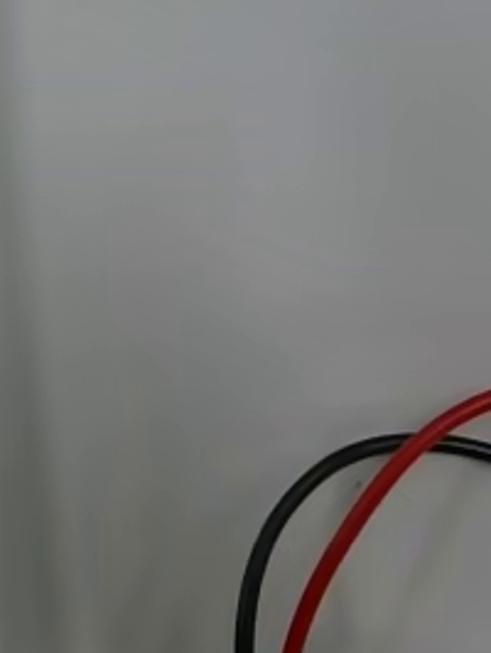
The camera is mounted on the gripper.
<question>Please tell me the depth of pixel [28, 499] as seen from the camera. (Unit: cm) A rough figure will do. Format: JSON</question>
<answer>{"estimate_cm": 11}</answer>
<question>please estimate depth for pixel [222, 548]
(Unit: cm) A rough figure will do. Format: JSON</question>
<answer>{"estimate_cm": 11}</answer>
<question>is pixel [153, 74] further away than 4 centimetres from cam
Format: JSON</question>
<answer>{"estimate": true}</answer>
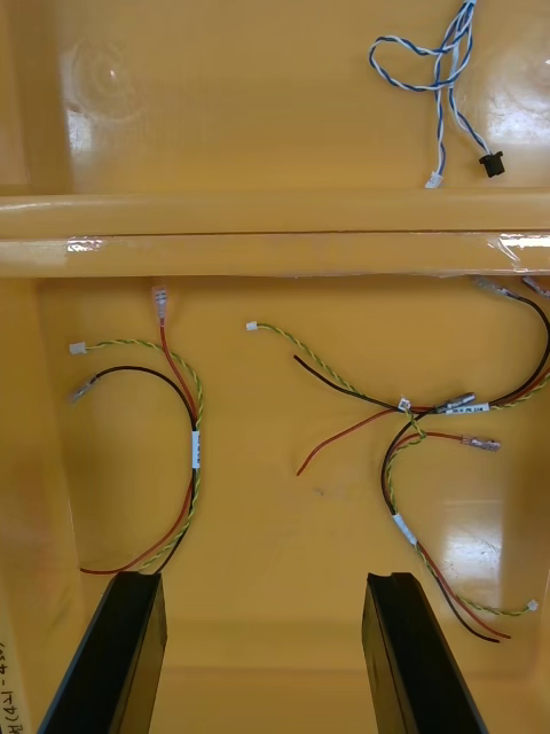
<question>Please tell me the depth of pixel [329, 67] as seen from the camera. (Unit: cm) A rough figure will do. Format: JSON</question>
<answer>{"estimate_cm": 21}</answer>
<question>please estimate depth for pixel [371, 44]
(Unit: cm) A rough figure will do. Format: JSON</question>
<answer>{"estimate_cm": 21}</answer>
<question>is pixel [363, 329] further away than 58 centimetres from cam
Format: JSON</question>
<answer>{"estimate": false}</answer>
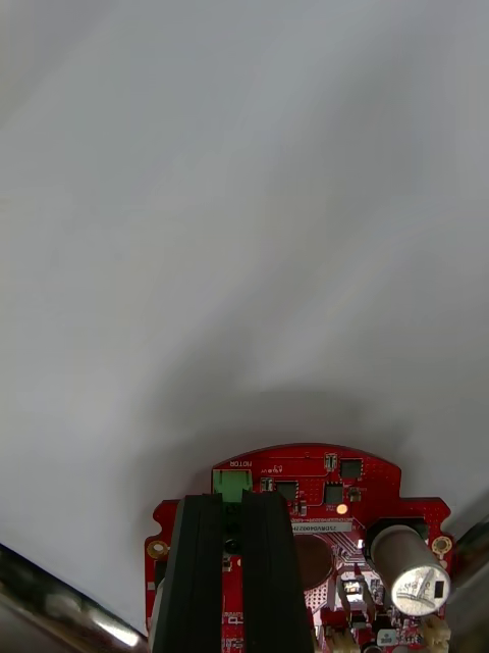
<question>Please tell me the depth of pixel [23, 330] as seen from the camera. (Unit: cm) A rough figure will do. Format: JSON</question>
<answer>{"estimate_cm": 11}</answer>
<question>please estimate depth for pixel [444, 375]
(Unit: cm) A rough figure will do. Format: JSON</question>
<answer>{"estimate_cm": 13}</answer>
<question>is pixel [325, 49] further away than 4 centimetres from cam
Format: JSON</question>
<answer>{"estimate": true}</answer>
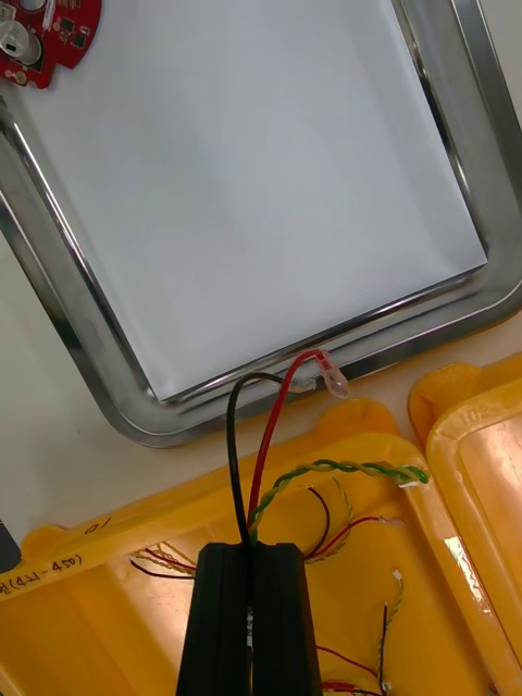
<question>Please tell me the depth of pixel [25, 190] as seen from the camera. (Unit: cm) A rough figure will do. Format: JSON</question>
<answer>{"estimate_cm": 24}</answer>
<question>please estimate depth for pixel [295, 448]
(Unit: cm) A rough figure will do. Format: JSON</question>
<answer>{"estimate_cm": 26}</answer>
<question>is pixel [491, 619] further away than 34 centimetres from cam
Format: JSON</question>
<answer>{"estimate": false}</answer>
